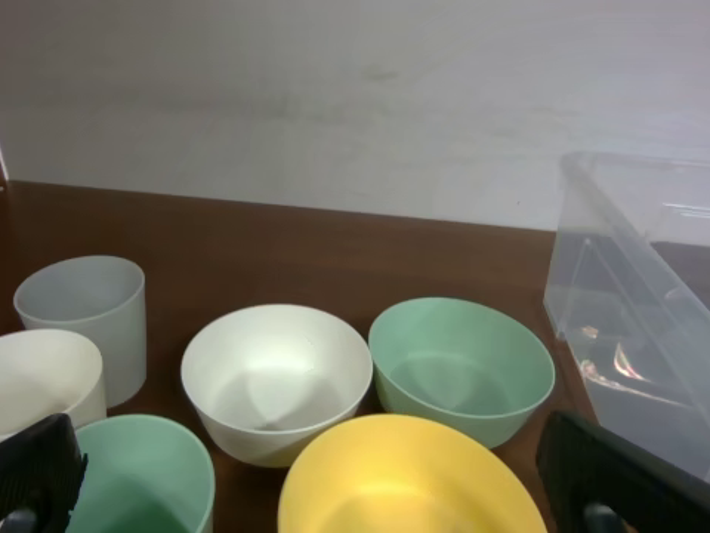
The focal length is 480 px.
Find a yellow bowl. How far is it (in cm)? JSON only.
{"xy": [391, 474], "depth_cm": 26.6}
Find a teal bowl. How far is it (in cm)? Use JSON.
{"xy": [466, 375], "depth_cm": 36.1}
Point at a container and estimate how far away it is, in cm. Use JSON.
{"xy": [275, 361], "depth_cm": 35.6}
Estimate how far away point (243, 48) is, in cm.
55.6
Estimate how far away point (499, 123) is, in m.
0.55
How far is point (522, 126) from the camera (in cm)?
54.8
